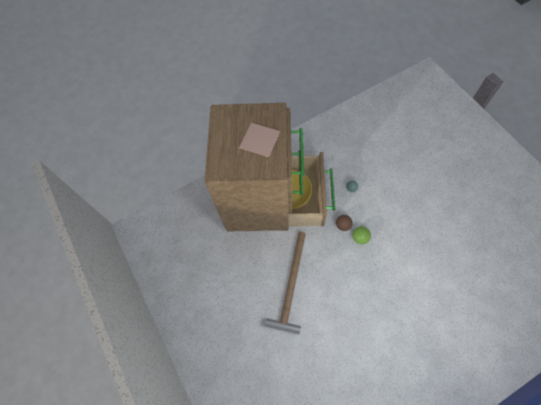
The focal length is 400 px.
(1) Who's closer to the camera, the tile at <259, 139> or the ball at <344, 223>?
Solution: The tile, it seems.
(2) Does the hammer at <289, 293> sit beyond the 200 centimeters mark from the camera?
Solution: no
(3) whether the spot at <293, 293> is farther from the viewer than the spot at <397, 105>
Solution: no
(4) Give the 3D distance separating the tile at <259, 139> and the hammer at <289, 293>.
Solution: Roughly 50 centimeters in a straight line.
(5) Depth order question: does the spot at <383, 134> come after the spot at <281, 180> going away from the camera?
Solution: yes
